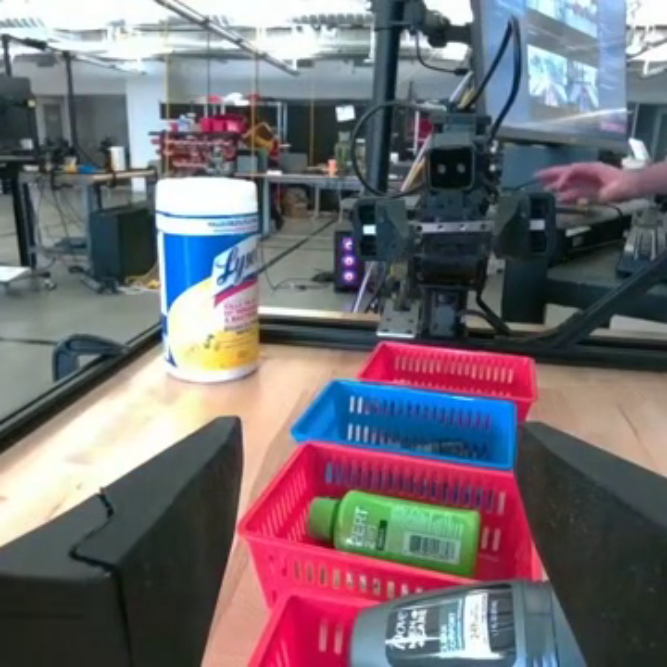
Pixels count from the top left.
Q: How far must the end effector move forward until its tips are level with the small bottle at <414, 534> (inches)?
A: 7.2
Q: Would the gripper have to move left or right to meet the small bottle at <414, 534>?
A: right
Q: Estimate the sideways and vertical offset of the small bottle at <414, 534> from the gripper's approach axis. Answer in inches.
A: 1.5 right, 6.4 down
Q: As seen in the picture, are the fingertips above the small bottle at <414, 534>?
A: yes
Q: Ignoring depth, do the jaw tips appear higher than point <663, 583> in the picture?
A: yes
